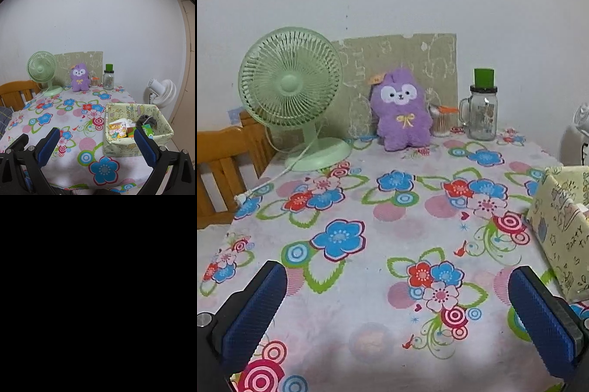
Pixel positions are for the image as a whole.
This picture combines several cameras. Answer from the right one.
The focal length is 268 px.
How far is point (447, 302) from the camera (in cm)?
27.3
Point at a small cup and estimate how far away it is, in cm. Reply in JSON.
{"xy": [441, 121], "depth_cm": 68.5}
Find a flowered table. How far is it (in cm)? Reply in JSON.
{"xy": [376, 231], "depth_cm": 39.1}
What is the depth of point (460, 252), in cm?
33.7
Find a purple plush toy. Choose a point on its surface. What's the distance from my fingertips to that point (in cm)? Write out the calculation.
Where the fingertips would meet: pixel (395, 256), depth: about 13.1 cm
Purple plush toy: pixel (403, 110), depth: about 62.4 cm
Ahead = object depth - fingertip depth = 62.4 - 13.1 = 49.3 cm
Right of the fingertips: about 1.8 cm
Down from the fingertips: about -22.0 cm
Distance = sqrt(ahead^2 + right^2 + down^2) = sqrt(49.3^2 + 1.8^2 + (-22.0)^2) = 54.0 cm
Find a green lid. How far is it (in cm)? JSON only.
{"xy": [484, 77], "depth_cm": 59.4}
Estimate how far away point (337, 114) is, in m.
0.723
